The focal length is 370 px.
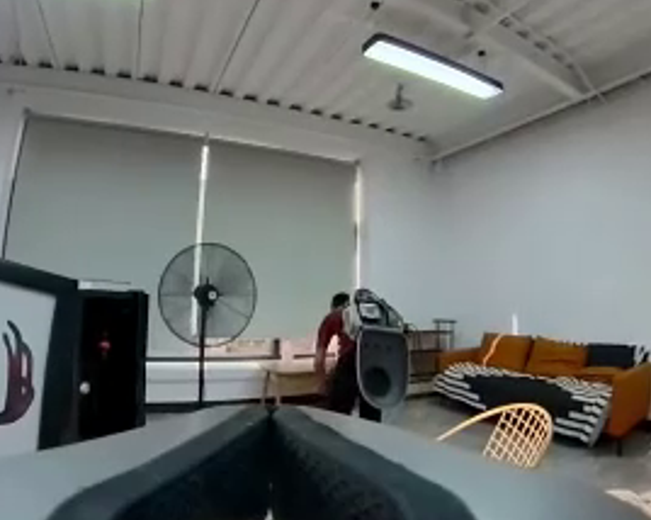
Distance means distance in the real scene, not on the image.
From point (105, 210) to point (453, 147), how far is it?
3.802 m

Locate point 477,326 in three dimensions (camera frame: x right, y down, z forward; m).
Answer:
(1.632, 0.721, 3.897)

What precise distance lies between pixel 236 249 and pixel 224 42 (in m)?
1.896

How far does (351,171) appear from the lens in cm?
418.5

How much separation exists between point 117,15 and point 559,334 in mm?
4408

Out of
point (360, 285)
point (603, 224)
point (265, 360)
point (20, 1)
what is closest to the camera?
point (20, 1)

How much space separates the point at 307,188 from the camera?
3918 mm

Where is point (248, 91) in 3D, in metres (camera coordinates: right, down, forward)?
(-0.701, -1.608, 3.229)

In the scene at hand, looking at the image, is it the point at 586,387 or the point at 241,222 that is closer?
the point at 586,387

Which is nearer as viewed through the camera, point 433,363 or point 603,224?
point 603,224

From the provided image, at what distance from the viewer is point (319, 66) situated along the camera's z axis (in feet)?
9.361

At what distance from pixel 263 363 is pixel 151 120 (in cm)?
258.3

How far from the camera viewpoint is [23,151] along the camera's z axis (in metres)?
2.622

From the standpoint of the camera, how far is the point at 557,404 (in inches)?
95.73

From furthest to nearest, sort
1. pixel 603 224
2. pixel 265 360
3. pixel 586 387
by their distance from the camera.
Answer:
pixel 265 360
pixel 603 224
pixel 586 387

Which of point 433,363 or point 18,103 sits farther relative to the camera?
point 433,363

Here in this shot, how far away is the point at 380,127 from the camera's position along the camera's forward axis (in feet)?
13.266

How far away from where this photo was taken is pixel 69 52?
2.327 meters

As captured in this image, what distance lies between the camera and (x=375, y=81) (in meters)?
3.083

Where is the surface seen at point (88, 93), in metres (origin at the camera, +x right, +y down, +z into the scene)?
(-2.114, -1.502, 2.704)

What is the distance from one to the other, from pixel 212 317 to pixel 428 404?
2.265 m

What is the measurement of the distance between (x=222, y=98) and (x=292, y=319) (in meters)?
2.318

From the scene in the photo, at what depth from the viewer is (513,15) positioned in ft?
7.020
